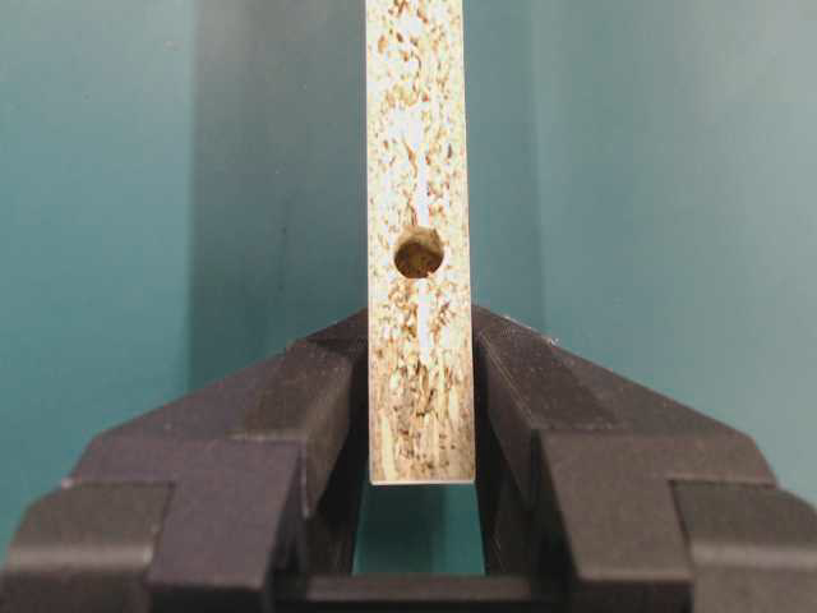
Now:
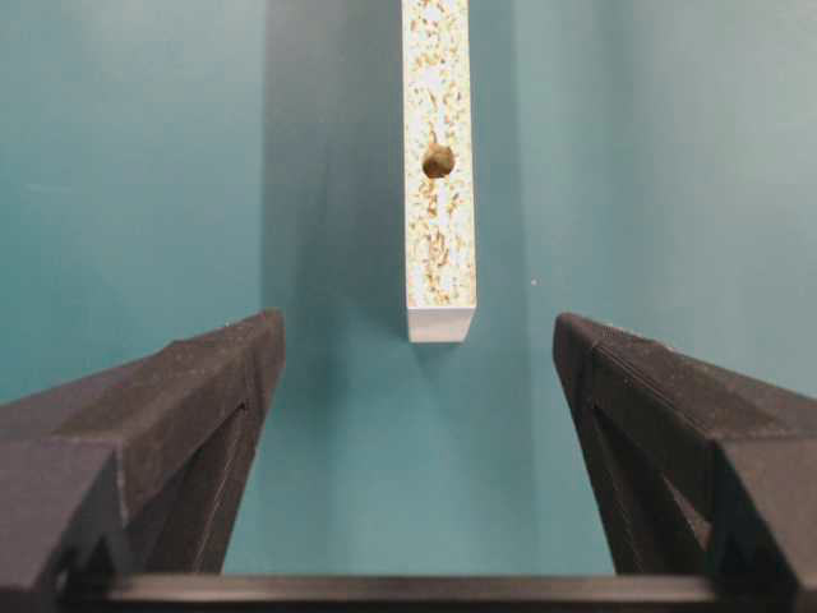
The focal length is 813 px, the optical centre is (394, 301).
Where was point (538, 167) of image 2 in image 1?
[562, 225]
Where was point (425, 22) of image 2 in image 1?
[400, 38]
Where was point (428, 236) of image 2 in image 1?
[403, 370]
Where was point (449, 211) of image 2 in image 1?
[435, 329]
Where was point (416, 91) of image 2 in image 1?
[386, 144]
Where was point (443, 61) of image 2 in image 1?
[426, 99]
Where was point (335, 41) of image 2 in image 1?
[287, 51]
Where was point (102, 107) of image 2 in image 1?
out of view
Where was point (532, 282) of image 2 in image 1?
hidden
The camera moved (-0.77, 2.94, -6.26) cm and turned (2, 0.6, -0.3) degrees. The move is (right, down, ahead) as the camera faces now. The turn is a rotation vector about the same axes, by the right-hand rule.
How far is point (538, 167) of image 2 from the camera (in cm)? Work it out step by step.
Match in image 1: (562, 225)
Lens distortion: small
Corrected for the turn = (562, 225) rotated by (-2, -0.6, 0.3) degrees = (553, 255)
Shift in y = 255 - 167 = 88 px
Pixels from centre = 255 - 301 = -46 px
Depth = (focal length * move down - pixels from centre * move ahead) / shift = (813 * 2.94 - (-46) * (-6.26)) / 88 = (2390.22 - 287.96) / 88 = 2102.26 / 88 = 23.9 cm
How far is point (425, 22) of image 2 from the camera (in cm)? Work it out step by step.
Match in image 1: (400, 38)
Lens distortion: small
Corrected for the turn = (400, 38) rotated by (-2, -0.6, 0.3) degrees = (393, 69)
Shift in y = 69 - 22 = 47 px
Pixels from centre = 69 - 301 = -232 px
Depth = (focal length * move down - pixels from centre * move ahead) / shift = (813 * 2.94 - (-232) * (-6.26)) / 47 = (2390.22 - 1452.32) / 47 = 937.9 / 47 = 20.0 cm
